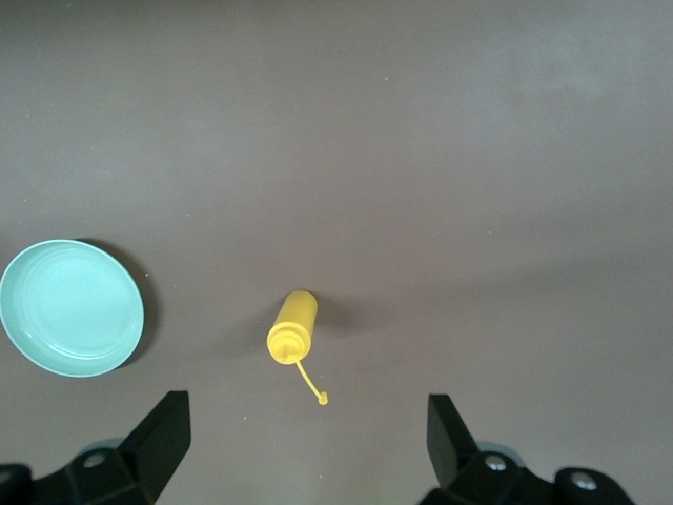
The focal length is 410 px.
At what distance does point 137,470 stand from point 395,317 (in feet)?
1.602

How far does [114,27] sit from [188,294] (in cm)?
35.5

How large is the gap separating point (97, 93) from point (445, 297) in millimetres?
538

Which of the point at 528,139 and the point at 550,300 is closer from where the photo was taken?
the point at 528,139

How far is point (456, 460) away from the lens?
113 millimetres

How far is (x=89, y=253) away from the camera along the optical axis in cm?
55.5

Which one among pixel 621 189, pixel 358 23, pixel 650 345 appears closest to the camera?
pixel 358 23

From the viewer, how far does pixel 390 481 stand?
634 mm

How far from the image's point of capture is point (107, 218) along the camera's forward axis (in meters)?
0.555

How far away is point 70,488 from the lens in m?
0.096

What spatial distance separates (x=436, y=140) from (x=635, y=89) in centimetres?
26.2

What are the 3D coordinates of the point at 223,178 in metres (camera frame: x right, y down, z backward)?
(-0.154, -0.102, -0.543)

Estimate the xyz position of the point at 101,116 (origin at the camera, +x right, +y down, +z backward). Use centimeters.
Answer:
(-31.1, -18.1, -52.8)

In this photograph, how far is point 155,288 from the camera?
1.884 feet

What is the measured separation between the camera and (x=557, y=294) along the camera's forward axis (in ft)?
1.882

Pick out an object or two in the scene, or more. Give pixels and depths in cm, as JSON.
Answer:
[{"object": "pale mint plate", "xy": [70, 307], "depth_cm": 57.6}, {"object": "yellow squeeze bottle", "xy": [293, 327], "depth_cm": 44.2}]

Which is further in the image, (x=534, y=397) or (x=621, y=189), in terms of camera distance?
(x=534, y=397)

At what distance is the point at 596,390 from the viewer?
60.3cm
